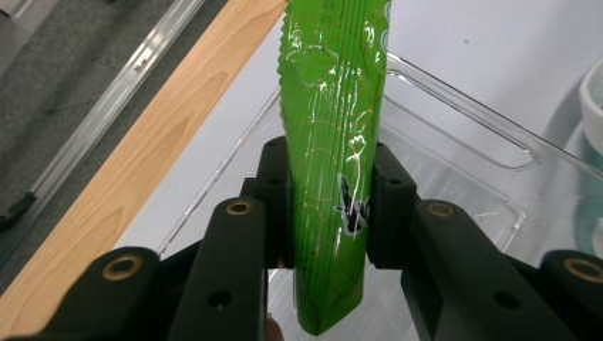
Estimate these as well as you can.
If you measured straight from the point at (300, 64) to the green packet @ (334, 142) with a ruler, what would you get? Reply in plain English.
The green packet @ (334, 142) lies at a distance from the point at (300, 64) of about 2.5 cm.
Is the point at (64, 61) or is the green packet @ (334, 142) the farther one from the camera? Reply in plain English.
Depth comparison of the point at (64, 61) and the green packet @ (334, 142): the farther is the point at (64, 61).
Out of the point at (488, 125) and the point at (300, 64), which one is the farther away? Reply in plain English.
In this photo, of the point at (488, 125) and the point at (300, 64), the more distant one is the point at (488, 125).
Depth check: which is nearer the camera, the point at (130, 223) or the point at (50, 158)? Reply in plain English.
Of the point at (130, 223) and the point at (50, 158), the camera is closer to the point at (130, 223).
